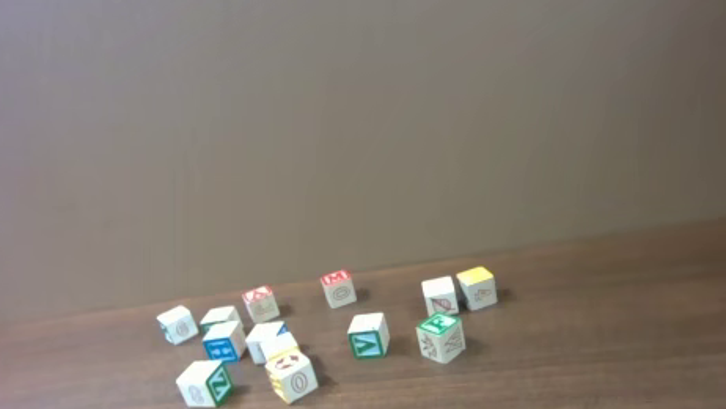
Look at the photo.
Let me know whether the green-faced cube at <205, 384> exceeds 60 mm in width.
No.
